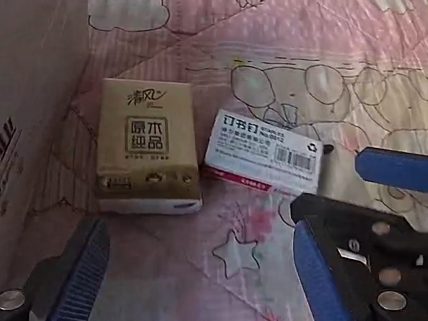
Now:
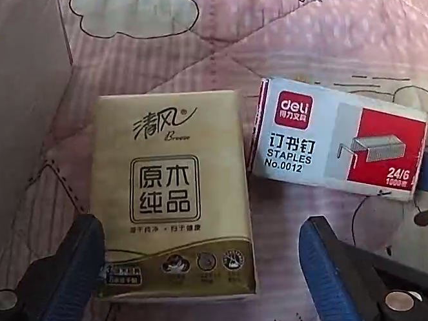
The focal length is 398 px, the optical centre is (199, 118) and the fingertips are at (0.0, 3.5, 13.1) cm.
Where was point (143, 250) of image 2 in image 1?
[133, 168]
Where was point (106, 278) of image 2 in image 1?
[107, 185]
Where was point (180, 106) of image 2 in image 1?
[156, 89]
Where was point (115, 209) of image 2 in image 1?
[115, 143]
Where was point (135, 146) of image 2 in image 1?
[128, 109]
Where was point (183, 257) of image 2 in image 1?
[158, 173]
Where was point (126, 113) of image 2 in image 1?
[122, 89]
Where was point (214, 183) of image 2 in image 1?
[176, 135]
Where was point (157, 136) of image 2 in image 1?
[142, 104]
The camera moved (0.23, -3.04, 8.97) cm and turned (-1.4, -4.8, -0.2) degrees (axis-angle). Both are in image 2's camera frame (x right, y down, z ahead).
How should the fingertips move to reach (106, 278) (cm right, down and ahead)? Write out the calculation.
Match in image 1: (107, 185)
Lens distortion: too large to triangulate
Depth ~ 11.1 cm
Right of the camera ~ -2.8 cm
Down from the camera ~ 4.8 cm
From the fingertips = (right, down, depth) - fingertips = (-2.8, 4.8, 11.1) - (0.0, 3.5, 13.1) = (-2.8, 1.3, -2.0) cm
Would the fingertips close on that exact spot? maybe
